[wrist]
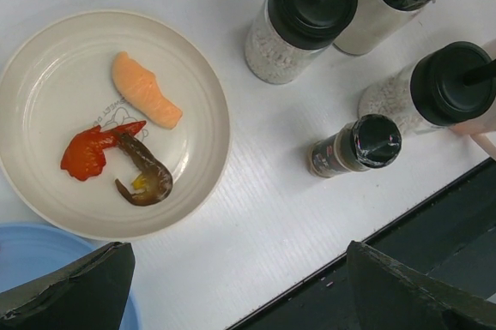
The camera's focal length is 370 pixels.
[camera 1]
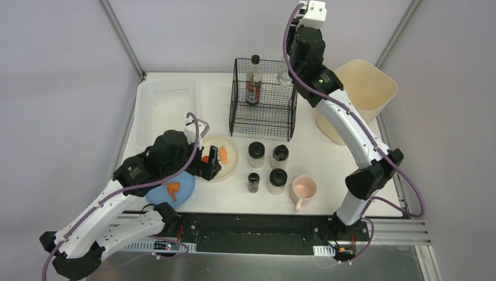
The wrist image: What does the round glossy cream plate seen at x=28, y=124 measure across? My estimate is 19.8 centimeters.
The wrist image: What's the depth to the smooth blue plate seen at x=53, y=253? Maybe 32.6 centimeters.
